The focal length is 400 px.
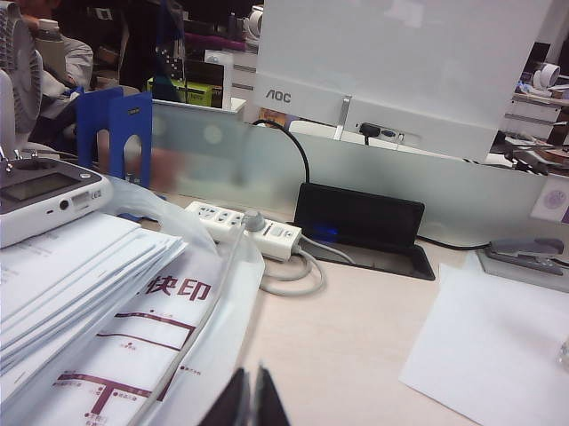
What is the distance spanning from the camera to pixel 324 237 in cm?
75.4

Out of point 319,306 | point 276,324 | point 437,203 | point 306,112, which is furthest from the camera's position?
point 306,112

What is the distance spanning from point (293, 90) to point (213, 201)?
32.6 cm

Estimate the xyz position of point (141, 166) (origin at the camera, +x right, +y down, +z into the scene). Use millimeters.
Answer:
(-276, -88, 742)

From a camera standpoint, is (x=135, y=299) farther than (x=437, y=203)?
No

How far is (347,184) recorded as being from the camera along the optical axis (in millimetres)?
776

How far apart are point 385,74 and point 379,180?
24.7 cm

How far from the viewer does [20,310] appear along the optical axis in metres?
0.363

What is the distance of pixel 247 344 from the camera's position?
0.479m

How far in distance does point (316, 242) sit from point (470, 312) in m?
0.271

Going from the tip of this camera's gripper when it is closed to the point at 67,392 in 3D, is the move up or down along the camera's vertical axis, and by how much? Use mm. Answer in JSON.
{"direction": "down", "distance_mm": 118}

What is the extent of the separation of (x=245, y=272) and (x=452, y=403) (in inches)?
11.54

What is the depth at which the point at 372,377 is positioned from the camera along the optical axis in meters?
0.464

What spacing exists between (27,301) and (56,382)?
0.079 meters

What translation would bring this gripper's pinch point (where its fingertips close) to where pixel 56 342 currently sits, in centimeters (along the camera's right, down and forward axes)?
(-19.9, 7.5, 26.3)

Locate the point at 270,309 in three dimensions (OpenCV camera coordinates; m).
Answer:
(-0.029, 0.128, 0.542)

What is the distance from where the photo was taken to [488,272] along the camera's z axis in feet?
2.364

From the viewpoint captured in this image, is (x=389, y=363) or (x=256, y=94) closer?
(x=389, y=363)

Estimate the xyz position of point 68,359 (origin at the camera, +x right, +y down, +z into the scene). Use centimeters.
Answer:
(-20.3, 13.3, 36.8)

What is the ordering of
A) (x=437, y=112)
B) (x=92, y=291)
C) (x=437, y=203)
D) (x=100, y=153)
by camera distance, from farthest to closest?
1. (x=437, y=112)
2. (x=437, y=203)
3. (x=100, y=153)
4. (x=92, y=291)

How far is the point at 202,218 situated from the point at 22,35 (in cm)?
40.5

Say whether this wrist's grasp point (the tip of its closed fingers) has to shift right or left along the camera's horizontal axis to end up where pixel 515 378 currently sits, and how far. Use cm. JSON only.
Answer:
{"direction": "right", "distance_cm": 28.3}

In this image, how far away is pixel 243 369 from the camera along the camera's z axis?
0.440 meters

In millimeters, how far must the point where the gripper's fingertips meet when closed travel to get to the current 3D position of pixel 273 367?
384

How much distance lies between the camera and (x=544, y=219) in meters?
0.761

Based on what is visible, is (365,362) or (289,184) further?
(289,184)

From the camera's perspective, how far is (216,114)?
2.422 ft
